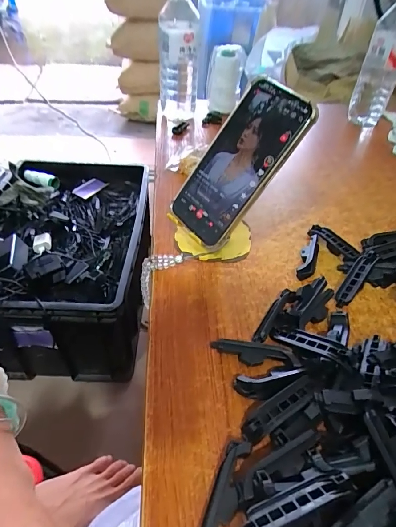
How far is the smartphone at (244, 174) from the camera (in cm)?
35.8
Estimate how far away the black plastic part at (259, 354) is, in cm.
30.2
